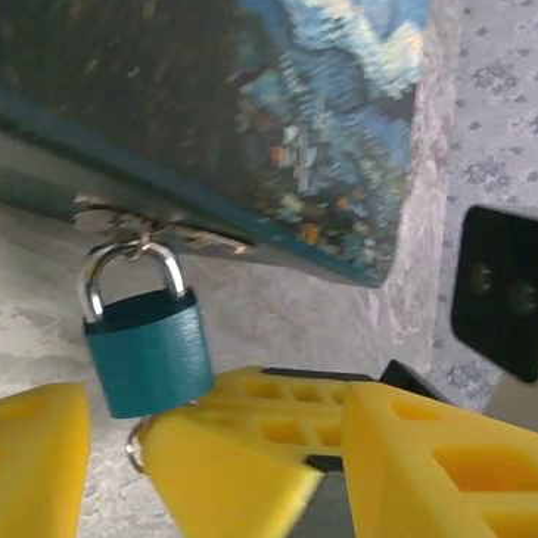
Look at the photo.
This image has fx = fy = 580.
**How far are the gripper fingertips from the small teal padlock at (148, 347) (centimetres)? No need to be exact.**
3 cm

